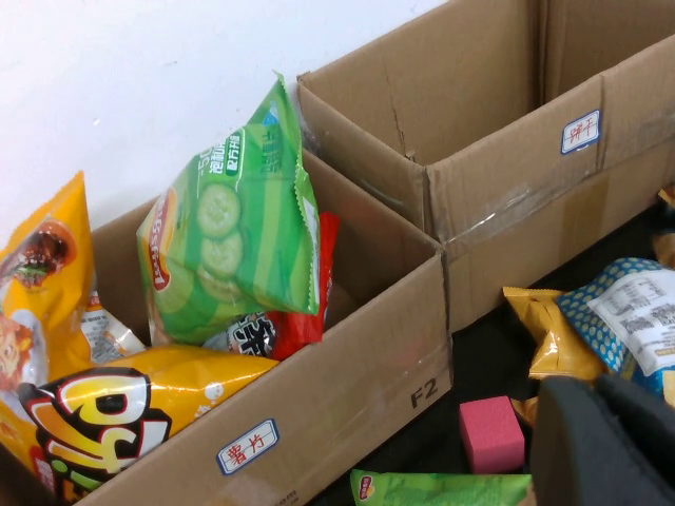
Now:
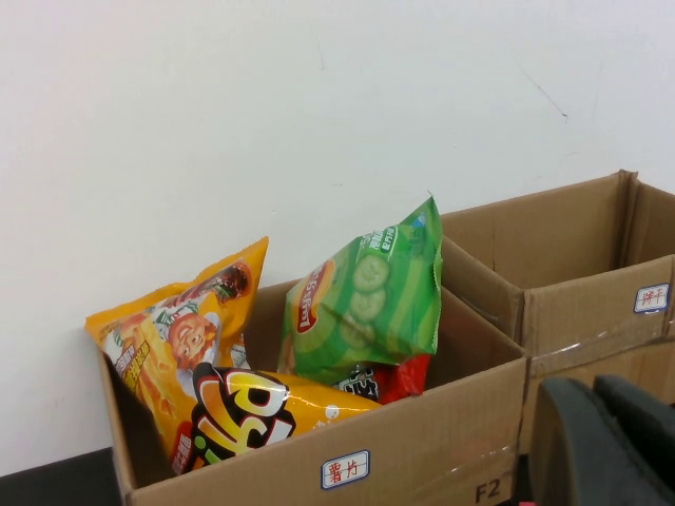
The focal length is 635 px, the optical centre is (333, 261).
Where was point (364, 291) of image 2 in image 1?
[215, 237]
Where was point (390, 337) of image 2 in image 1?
[259, 296]
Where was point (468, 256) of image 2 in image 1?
[356, 128]
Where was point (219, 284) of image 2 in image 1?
[23, 264]
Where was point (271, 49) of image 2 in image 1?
out of view
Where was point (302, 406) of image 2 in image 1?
[173, 396]
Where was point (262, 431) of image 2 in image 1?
[130, 439]
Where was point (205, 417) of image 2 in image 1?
[53, 441]
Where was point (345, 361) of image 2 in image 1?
[219, 317]
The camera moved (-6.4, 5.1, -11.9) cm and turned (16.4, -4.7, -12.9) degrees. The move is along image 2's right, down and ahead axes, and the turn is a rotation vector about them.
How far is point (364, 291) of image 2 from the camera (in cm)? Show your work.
In image 1: (215, 237)
Lens distortion: small
With the camera's turn undone = (215, 237) rotated by (-16.4, 4.7, 12.9) degrees = (254, 399)
Shift in x = 254 - 364 = -110 px
Pixels from centre = 254 - 333 = -79 px
Depth = (focal length * move right - pixels from centre * move ahead) / shift = (635 * (-6.4) - (-79) * (-11.9)) / (-110) = (-4064 - 940.1) / (-110) = -5004.1 / (-110) = 45.5 cm
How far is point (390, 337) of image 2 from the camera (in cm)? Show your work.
In image 1: (259, 296)
Lens distortion: small
With the camera's turn undone = (259, 296) rotated by (-16.4, 4.7, 12.9) degrees = (281, 471)
Shift in y = 471 - 337 = 134 px
Pixels from centre = 471 - 261 = 210 px
Depth = (focal length * move down - pixels from centre * move ahead) / shift = (635 * 5.1 - 210 * (-11.9)) / 134 = (3238.5 - (-2499)) / 134 = 5737.5 / 134 = 42.8 cm
